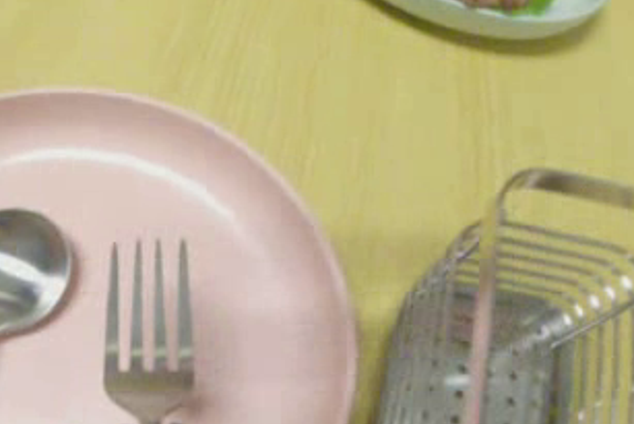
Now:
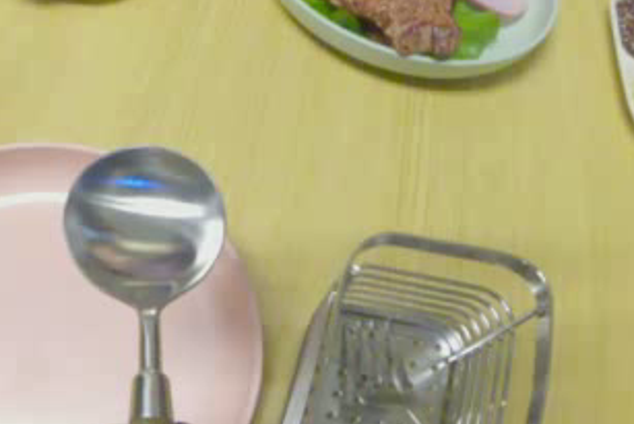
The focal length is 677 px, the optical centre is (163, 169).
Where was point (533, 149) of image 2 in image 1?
[602, 116]
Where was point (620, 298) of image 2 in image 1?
out of view
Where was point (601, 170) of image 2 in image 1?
out of view
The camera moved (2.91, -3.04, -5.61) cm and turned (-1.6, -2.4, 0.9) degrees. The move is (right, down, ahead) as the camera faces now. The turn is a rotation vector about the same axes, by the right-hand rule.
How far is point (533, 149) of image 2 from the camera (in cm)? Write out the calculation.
Match in image 1: (602, 116)
Lens distortion: too large to triangulate
Depth ≈ 34.0 cm
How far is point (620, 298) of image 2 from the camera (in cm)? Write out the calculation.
Match in image 1: out of view, so can't triangulate
Depth ≈ 28.6 cm
